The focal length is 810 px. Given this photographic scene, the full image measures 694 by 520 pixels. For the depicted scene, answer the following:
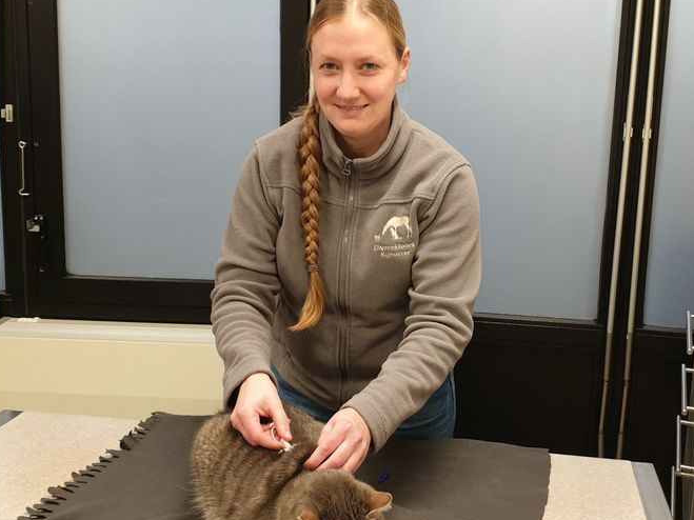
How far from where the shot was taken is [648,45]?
246 cm

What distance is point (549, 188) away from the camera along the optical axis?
259 cm

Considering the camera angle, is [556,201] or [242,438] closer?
[242,438]

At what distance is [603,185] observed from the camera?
2.56m

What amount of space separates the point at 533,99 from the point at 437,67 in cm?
32

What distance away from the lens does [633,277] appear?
2.56 m

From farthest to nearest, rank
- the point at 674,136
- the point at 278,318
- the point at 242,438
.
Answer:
the point at 674,136 > the point at 278,318 > the point at 242,438

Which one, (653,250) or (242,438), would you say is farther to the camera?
(653,250)

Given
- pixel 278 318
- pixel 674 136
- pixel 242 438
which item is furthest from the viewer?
pixel 674 136

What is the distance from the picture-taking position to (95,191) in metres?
2.83

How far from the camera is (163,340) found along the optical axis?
2655 mm

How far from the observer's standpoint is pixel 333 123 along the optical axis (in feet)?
4.66

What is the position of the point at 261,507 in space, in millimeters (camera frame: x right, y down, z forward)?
(-118, 345, 1117)

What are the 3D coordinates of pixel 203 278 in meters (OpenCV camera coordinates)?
(-0.50, 0.06, 2.83)

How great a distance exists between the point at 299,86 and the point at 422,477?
1638mm

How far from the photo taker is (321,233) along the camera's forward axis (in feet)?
4.89

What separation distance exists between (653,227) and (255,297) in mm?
1560

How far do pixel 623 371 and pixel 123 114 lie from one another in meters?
1.87

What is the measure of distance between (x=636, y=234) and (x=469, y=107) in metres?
0.67

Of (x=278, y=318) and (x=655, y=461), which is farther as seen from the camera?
(x=655, y=461)

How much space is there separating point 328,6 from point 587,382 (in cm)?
169

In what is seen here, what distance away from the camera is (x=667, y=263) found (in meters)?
2.56

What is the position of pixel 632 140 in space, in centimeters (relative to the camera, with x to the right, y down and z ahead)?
(89, -37, 251)
